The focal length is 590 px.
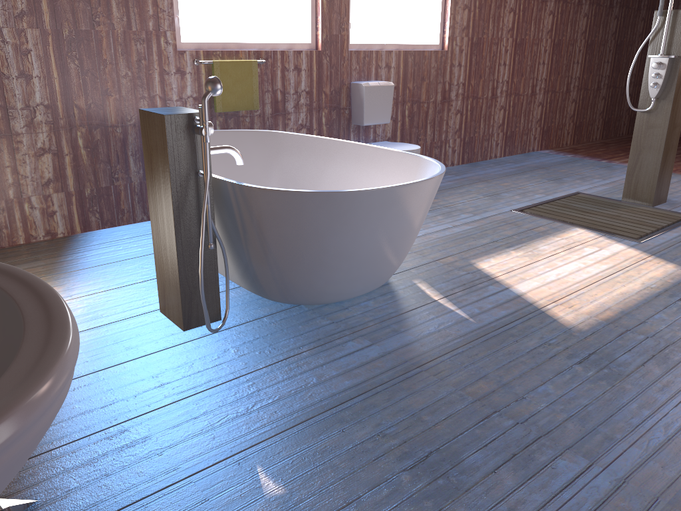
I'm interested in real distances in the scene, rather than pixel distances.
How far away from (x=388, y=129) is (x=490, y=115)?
60.4 inches

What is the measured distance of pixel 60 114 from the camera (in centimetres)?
373

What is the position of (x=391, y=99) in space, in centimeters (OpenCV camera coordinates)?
(45, -138, 522)

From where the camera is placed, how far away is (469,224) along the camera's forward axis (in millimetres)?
4261

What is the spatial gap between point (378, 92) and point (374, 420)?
3652mm

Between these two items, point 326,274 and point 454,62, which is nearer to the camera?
point 326,274

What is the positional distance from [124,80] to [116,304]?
1753 mm

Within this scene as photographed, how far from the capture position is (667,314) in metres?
2.87

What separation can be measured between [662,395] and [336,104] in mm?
3622

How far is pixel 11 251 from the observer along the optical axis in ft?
11.9

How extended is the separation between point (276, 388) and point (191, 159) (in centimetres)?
100

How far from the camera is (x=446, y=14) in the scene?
5673 mm

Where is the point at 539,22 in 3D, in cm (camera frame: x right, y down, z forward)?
(222, -259, 656)

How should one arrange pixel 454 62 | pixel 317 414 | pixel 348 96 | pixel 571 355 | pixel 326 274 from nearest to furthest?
pixel 317 414, pixel 571 355, pixel 326 274, pixel 348 96, pixel 454 62

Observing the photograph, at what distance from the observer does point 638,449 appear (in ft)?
6.26

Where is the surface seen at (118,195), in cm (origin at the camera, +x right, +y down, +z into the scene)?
(-154, -42, 410)

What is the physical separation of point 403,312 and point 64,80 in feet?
8.48

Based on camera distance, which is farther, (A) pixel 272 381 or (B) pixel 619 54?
(B) pixel 619 54

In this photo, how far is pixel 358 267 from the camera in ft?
8.97

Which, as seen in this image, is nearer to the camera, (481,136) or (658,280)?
(658,280)

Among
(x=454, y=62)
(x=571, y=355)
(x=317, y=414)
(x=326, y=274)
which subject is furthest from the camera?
(x=454, y=62)

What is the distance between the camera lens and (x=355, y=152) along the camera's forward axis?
141 inches

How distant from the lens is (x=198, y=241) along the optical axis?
2576 mm
